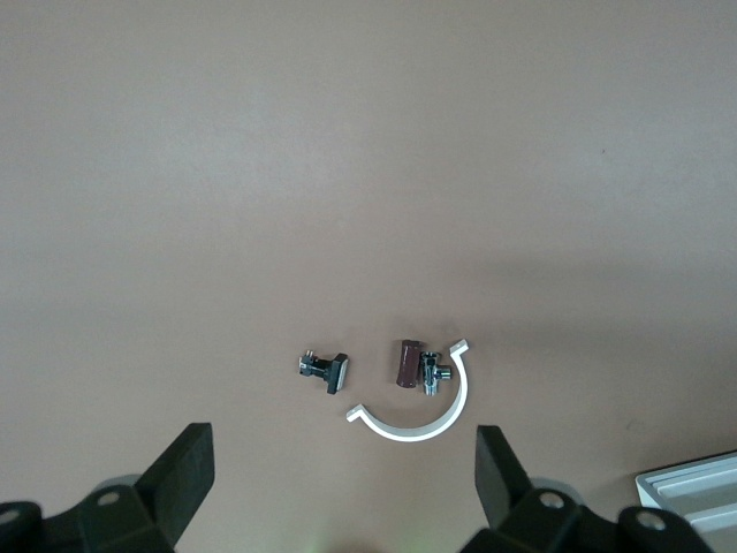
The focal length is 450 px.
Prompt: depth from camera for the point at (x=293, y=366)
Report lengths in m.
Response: around 0.638 m

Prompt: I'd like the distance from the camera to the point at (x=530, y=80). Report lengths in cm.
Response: around 55.8 cm

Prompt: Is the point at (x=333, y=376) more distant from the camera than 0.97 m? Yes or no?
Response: no

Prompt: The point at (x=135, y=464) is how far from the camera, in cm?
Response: around 67.7 cm

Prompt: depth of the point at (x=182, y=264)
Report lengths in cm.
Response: around 61.9 cm

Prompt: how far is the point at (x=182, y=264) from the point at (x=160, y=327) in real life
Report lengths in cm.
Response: around 10.0 cm

